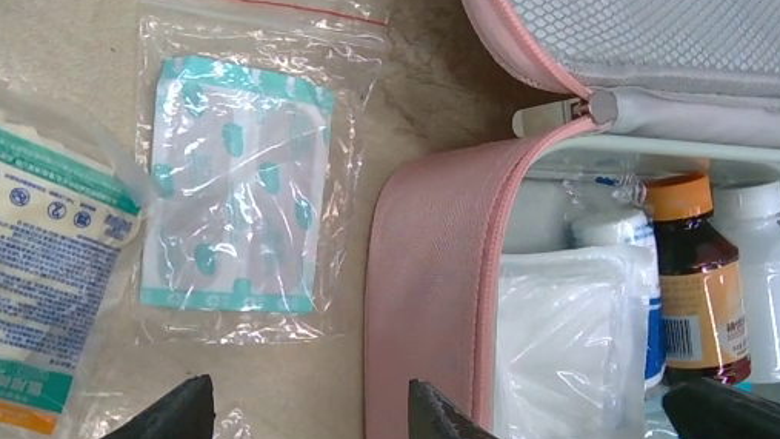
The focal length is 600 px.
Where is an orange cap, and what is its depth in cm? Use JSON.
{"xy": [679, 197], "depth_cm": 26.8}
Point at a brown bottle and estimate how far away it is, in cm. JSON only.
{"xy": [699, 262], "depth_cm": 26.7}
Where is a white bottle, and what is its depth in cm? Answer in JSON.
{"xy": [748, 210], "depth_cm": 28.7}
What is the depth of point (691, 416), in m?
0.184
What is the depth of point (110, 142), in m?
0.201
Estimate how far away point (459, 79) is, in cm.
26.0
